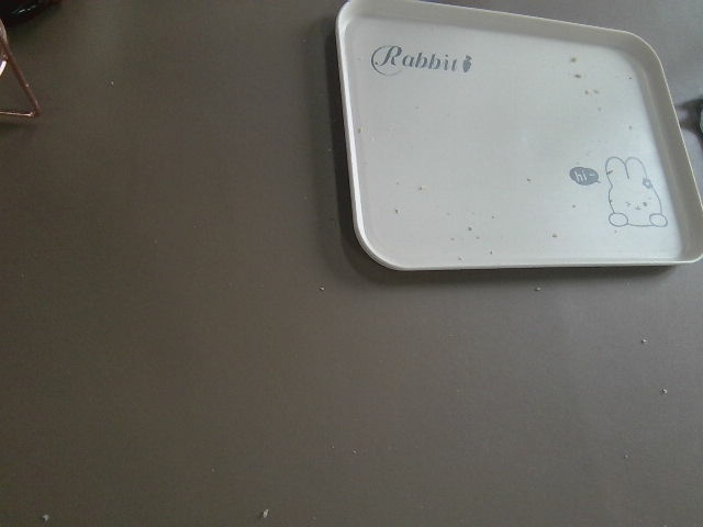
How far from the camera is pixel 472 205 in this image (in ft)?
1.246

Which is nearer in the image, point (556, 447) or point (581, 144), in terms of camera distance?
point (556, 447)

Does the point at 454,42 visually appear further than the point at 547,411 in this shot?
Yes

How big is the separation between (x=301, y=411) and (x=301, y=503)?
0.051 m

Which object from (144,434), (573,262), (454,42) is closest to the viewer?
(144,434)

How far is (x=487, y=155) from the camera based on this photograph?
1.299 feet

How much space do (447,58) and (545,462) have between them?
311mm

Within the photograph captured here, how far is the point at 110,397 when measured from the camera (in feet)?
0.927

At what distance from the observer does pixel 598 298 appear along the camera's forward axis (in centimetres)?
38.9

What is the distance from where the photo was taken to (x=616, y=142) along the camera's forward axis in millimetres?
437

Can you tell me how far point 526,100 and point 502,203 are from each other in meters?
0.101

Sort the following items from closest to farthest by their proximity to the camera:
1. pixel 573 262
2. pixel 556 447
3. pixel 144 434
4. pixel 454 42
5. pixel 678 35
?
pixel 144 434, pixel 556 447, pixel 573 262, pixel 454 42, pixel 678 35

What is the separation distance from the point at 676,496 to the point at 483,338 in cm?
18.0

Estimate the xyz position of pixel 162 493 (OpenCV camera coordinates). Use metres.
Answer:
(-0.103, 0.123, 0.277)

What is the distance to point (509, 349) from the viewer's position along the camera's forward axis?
0.357 meters

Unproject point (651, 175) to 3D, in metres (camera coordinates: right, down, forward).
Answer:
(0.258, -0.079, 0.438)

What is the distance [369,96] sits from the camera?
0.381 metres

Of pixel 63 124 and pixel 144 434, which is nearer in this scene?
pixel 144 434

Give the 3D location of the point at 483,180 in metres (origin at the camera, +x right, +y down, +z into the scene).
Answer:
(0.100, -0.065, 0.389)

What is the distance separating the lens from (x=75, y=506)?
26.5cm

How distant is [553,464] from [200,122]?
329mm

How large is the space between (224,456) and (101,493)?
2.55 inches

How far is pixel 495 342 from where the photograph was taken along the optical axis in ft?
1.168
